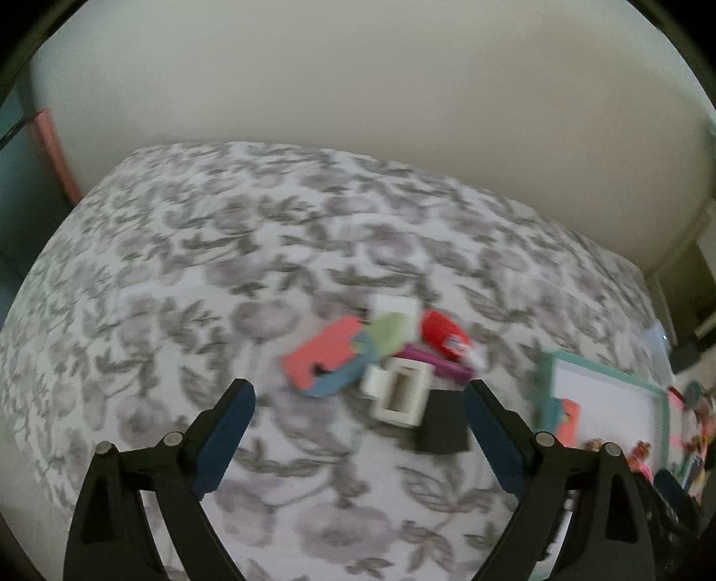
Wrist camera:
What depth does the camera see the black block seen at [443, 419] at?
7.5 inches
Relative to the camera, is the surface at [349, 111] nearer than the floral bedspread seen at [224, 268]?
No
camera-to-surface at [180, 158] minus camera-to-surface at [532, 446]?
13.8 inches
Would you say the surface at [481, 273] sits under 20 inches away from the camera?
Yes
Give the depth of the surface at [173, 158] relative to the camera.
16.4 inches
Find the depth of the surface at [281, 351].
9.4 inches
